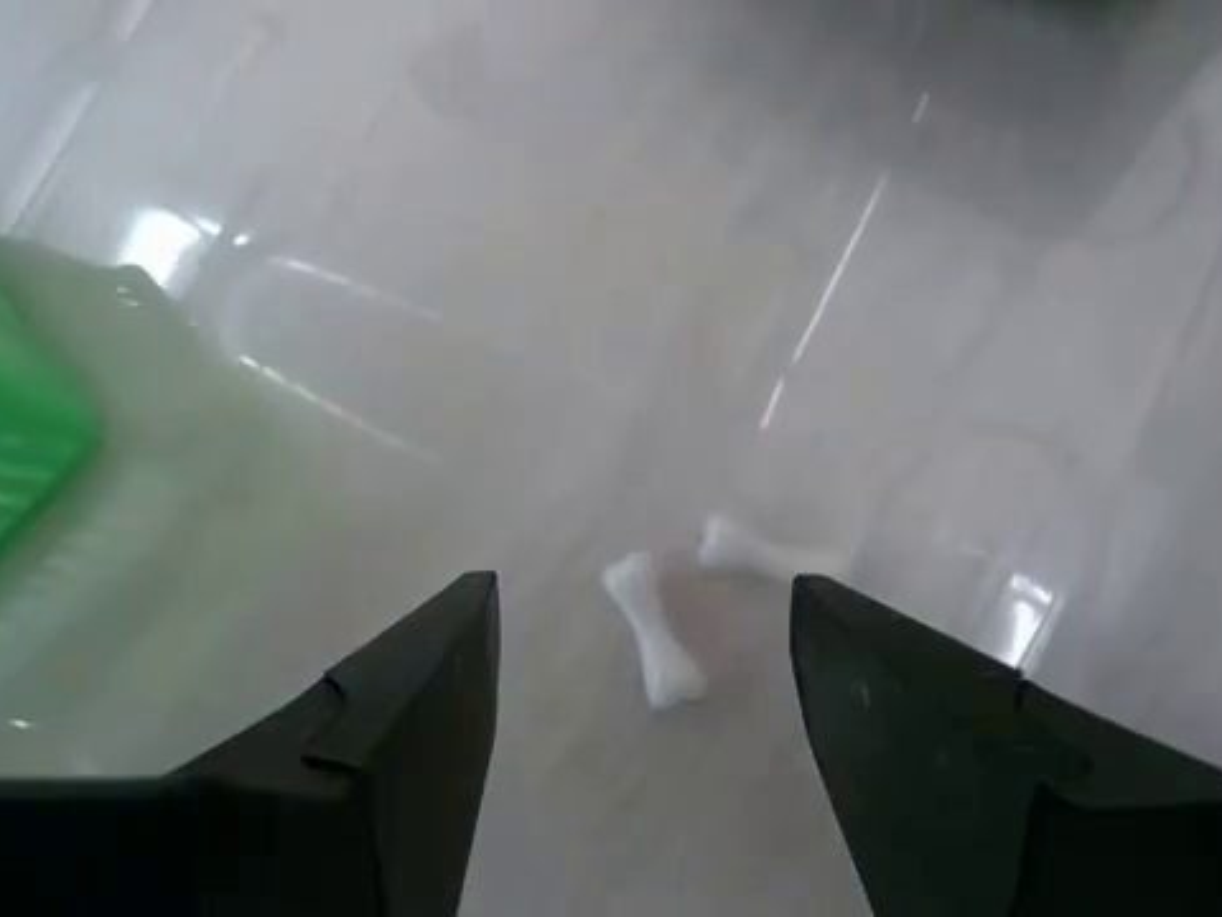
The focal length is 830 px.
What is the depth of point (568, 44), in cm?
16.9
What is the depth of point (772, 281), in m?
0.146
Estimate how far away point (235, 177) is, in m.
0.185
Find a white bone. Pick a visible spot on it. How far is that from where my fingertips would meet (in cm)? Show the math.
Where the fingertips would meet: pixel (649, 610), depth ≈ 11.0 cm
White bone: pixel (675, 678), depth ≈ 13.4 cm
Ahead = object depth - fingertip depth = 13.4 - 11.0 = 2.4 cm
Right of the fingertips ≈ 0.7 cm
Down from the fingertips ≈ 1.5 cm
Distance = sqrt(ahead^2 + right^2 + down^2) = sqrt(2.4^2 + 0.7^2 + 1.5^2) = 2.9 cm
